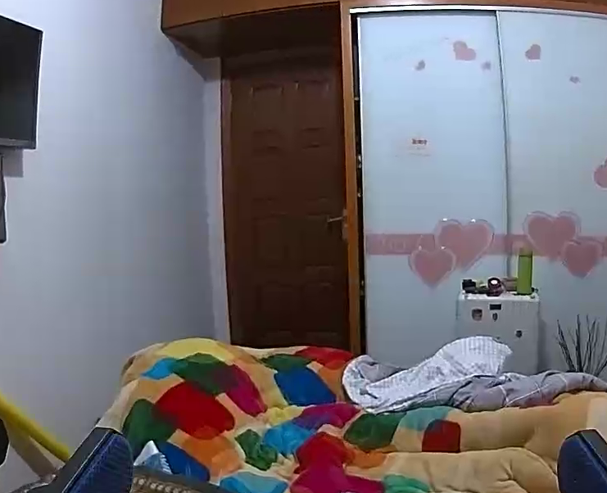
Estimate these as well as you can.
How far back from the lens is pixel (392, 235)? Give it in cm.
I'd say 237.8 cm.
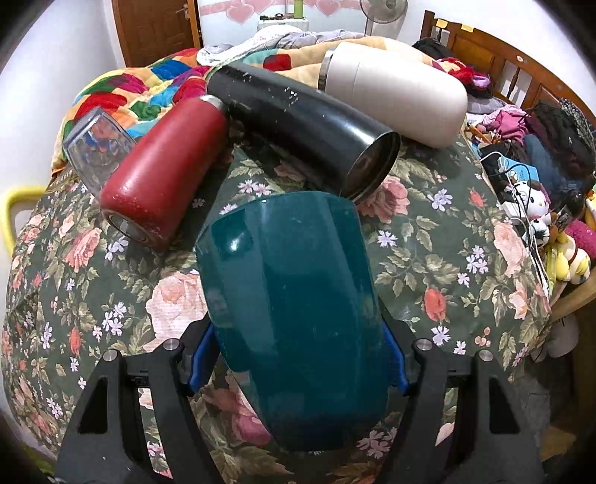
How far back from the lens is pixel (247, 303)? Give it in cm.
I'd say 6.5 cm.
